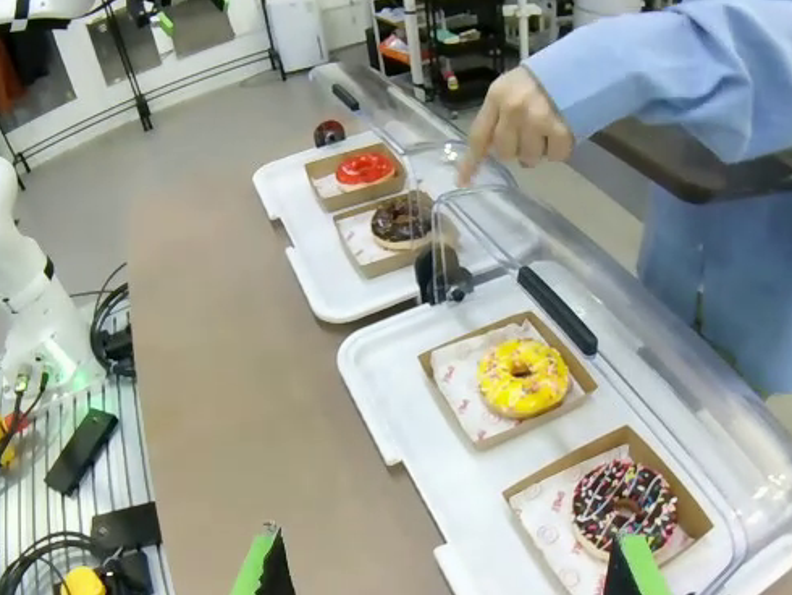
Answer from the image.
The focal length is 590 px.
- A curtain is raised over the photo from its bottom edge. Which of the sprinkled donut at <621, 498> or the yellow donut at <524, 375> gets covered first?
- the sprinkled donut
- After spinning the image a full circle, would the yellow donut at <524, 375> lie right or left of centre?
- right
